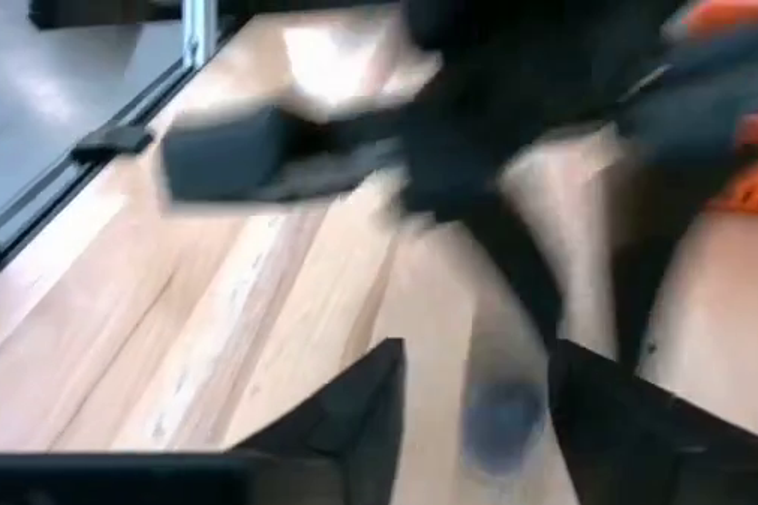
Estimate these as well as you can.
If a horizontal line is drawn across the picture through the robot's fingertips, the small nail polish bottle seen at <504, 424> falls below it.
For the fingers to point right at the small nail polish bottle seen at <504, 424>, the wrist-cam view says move down.
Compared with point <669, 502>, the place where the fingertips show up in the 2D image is higher.
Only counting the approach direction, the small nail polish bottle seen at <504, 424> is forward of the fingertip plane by 5 centimeters.
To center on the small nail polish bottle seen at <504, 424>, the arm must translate right.
